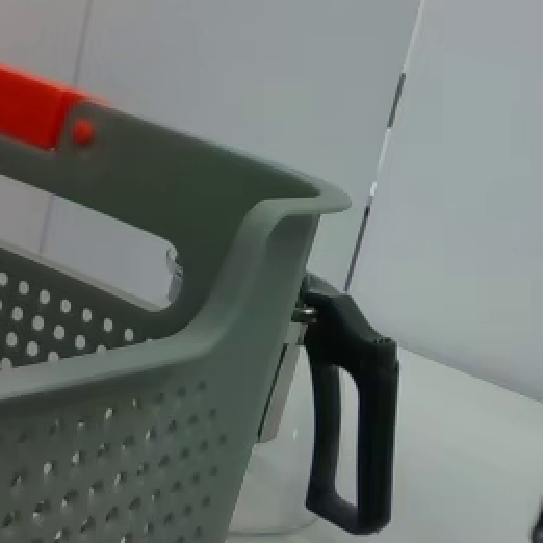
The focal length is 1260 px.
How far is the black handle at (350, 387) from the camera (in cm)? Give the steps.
Actual span ≈ 10.9 cm
Opposite edges: (349, 297), (354, 532)
Span in pixels = √((354 − 349)² + (532 − 297)²) = 235 px
Depth = focal length × actual span ÷ span in pixels = 1260 × 10.9 ÷ 235 = 58.4 cm
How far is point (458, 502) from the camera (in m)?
0.71
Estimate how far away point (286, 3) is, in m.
0.81
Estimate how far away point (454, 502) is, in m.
0.71
